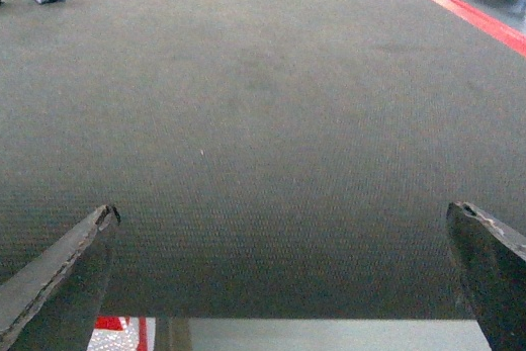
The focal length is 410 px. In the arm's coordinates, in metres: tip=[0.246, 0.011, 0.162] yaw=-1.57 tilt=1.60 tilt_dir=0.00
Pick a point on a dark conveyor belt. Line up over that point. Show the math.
Dark conveyor belt: at (280, 115)
Where the gripper would land: (270, 348)
Offset right in the picture ≈ 0.012 m
Offset up in the picture ≈ 0.148 m
Picture right, in the arm's axes = (cos(yaw), sin(yaw)) = (cos(-1.57), sin(-1.57)) = (0.001, -1.000)
Picture up, in the arm's axes = (-sin(yaw), cos(yaw)) = (1.000, 0.001)
Move = offset right × picture right + offset up × picture up = 0.012 × (0.001, -1.000) + 0.148 × (1.000, 0.001) = (0.148, -0.012) m
New position = tip + move = (0.246, 0.011) + (0.148, -0.012) = (0.394, -0.001) m
Distance to move = √(0.148² + (-0.012)²) = 0.148 m
Lined up to begin with (within 0.02 m)? 0.148 ≥ 0.02, so no
